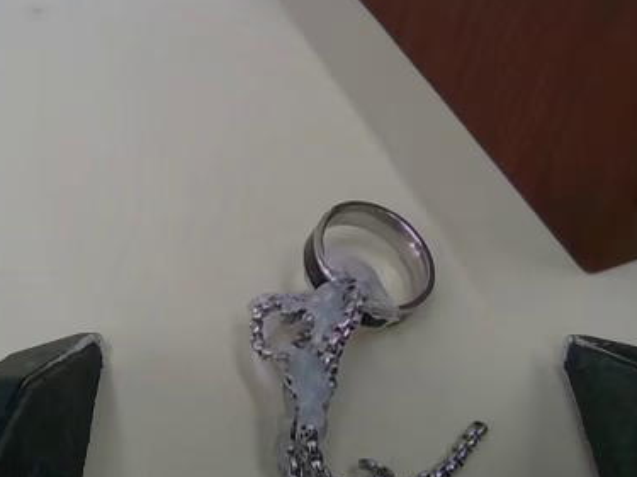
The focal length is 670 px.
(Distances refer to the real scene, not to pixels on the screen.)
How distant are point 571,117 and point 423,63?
48 millimetres

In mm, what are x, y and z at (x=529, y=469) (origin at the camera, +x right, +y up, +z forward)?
(30, -33, 94)

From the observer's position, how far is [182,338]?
0.336 feet

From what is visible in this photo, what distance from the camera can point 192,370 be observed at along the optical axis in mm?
99

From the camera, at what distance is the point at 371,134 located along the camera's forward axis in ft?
0.457

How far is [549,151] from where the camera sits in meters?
0.123

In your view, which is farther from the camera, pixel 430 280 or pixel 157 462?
pixel 430 280

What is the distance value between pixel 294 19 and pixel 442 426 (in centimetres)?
10.8

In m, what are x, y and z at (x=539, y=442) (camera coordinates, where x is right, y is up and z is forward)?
(0.032, -0.030, 0.097)

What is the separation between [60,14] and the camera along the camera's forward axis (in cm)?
15.6

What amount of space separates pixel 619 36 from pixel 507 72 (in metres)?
0.028

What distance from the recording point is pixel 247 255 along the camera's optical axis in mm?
113

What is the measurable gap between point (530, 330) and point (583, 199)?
0.99 inches

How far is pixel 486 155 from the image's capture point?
0.139m

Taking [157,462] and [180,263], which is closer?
[157,462]

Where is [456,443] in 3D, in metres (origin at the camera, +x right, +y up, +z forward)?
(0.019, -0.029, 0.094)

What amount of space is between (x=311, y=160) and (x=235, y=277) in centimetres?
3.3

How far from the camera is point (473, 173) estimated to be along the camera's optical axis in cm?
13.4

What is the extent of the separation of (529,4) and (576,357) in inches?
2.37

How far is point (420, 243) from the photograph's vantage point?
117 mm
